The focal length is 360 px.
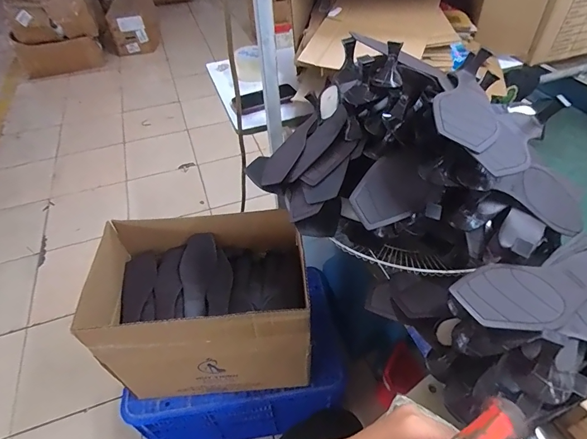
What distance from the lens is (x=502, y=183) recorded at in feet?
1.545

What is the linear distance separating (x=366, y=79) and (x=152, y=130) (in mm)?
2121

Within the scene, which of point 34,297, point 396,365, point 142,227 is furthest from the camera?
point 34,297

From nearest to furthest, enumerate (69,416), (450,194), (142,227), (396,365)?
(450,194)
(142,227)
(396,365)
(69,416)

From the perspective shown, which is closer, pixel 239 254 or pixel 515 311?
pixel 515 311

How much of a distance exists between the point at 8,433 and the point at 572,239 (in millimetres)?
1602

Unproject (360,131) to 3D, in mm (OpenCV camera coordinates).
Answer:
(101, -134, 549)

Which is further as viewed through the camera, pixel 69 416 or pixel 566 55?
pixel 69 416

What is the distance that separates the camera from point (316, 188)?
0.542 metres

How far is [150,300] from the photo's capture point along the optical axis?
86.6 cm

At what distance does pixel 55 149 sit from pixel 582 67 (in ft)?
7.881

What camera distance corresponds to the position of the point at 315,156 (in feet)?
1.897

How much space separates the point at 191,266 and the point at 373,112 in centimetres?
55.5

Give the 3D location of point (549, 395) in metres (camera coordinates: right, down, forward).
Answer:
(0.241, 0.166, 0.341)

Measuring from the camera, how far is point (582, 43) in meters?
0.989

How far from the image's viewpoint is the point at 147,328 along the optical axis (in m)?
0.674

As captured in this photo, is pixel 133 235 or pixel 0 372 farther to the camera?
pixel 0 372

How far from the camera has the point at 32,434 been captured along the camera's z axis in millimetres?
1167

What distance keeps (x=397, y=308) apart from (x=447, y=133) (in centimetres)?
26.3

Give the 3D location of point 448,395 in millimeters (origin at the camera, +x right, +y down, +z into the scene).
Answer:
(188, 214, 440)

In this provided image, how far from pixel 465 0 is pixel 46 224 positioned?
197.9 cm

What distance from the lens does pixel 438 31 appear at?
867 millimetres

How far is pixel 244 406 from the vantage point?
3.141 feet
